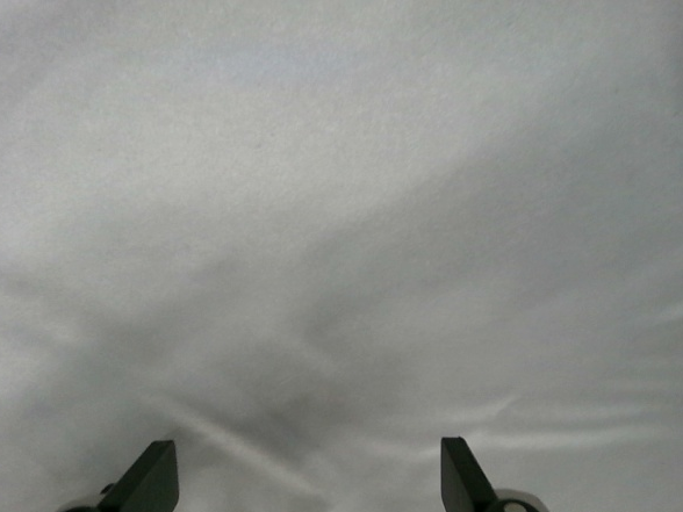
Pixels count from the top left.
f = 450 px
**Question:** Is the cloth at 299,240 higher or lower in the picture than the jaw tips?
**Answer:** Higher

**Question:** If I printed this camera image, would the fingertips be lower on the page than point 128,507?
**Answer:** No

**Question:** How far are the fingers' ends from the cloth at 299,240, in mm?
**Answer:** Approx. 96 mm

